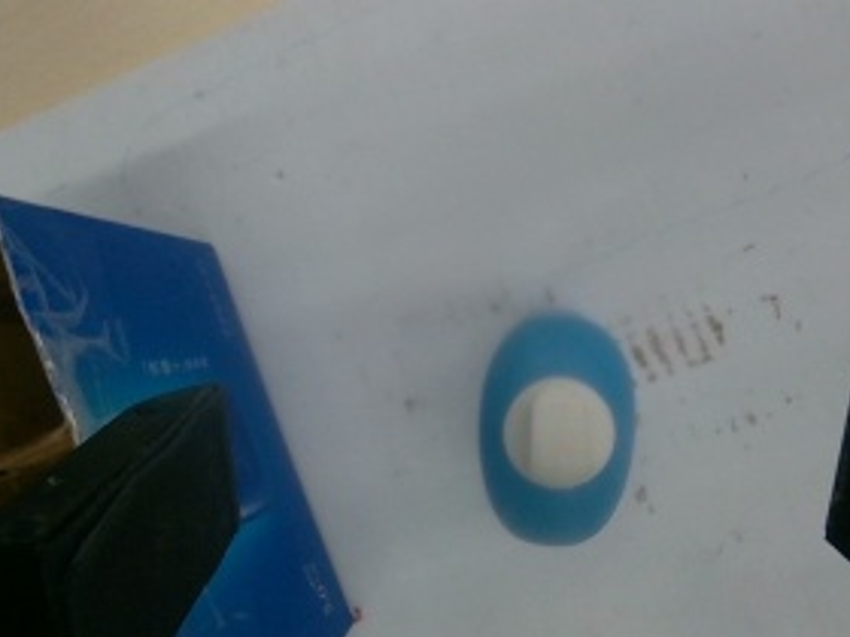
Question: Vertically in the frame, which direction is the carton near 268,544 from the white cap near 557,429: down or up?
Answer: down

Question: In the picture, is the carton near 268,544 further left or further right than the white cap near 557,429?
Answer: left

Question: If the carton near 268,544 stays put, does the white cap near 557,429 need a nudge closer to the camera or farther from the camera to meet it?
Answer: farther

